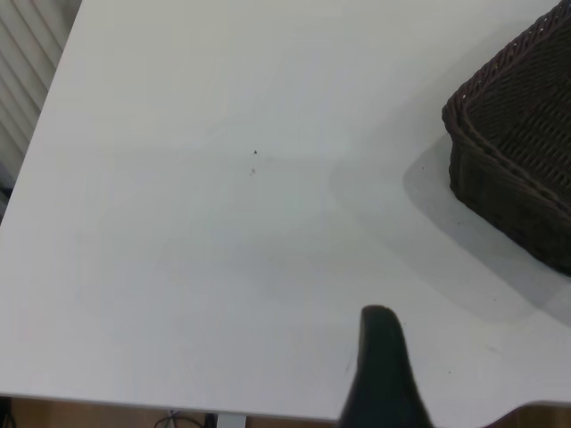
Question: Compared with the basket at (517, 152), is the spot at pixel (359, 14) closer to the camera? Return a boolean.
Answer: false

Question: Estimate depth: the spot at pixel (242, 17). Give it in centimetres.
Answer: 59.1 centimetres

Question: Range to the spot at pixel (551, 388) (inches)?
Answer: 15.9 inches

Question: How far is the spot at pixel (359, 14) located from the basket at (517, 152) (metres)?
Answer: 0.225 metres

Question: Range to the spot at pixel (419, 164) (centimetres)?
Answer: 50.0 centimetres

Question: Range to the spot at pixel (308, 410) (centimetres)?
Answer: 40.1 centimetres

